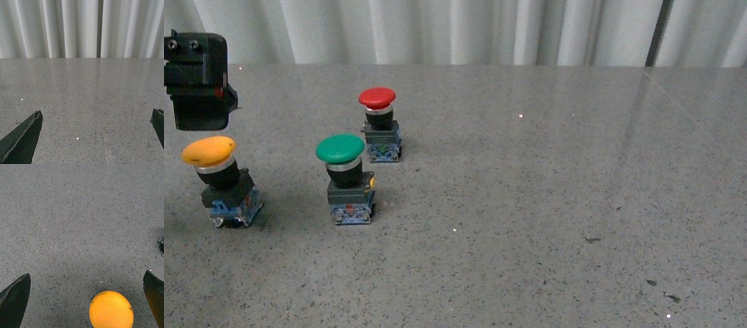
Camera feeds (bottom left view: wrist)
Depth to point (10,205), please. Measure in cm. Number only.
27.8
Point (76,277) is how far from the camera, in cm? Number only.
20.6
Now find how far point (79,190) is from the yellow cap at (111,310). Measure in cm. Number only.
25.7
